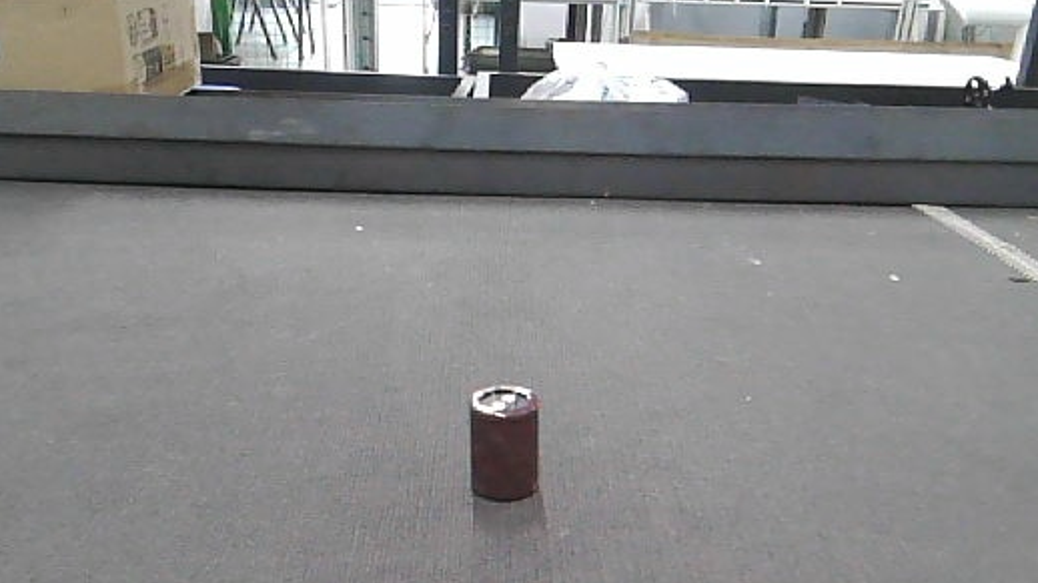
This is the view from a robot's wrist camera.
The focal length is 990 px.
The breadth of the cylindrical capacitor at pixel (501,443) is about 29 mm.
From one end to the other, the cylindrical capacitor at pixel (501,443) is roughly 51 mm.
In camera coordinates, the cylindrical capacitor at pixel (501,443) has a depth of 421 mm.
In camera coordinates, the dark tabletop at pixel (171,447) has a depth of 466 mm.
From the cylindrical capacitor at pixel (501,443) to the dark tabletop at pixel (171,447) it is 161 mm.
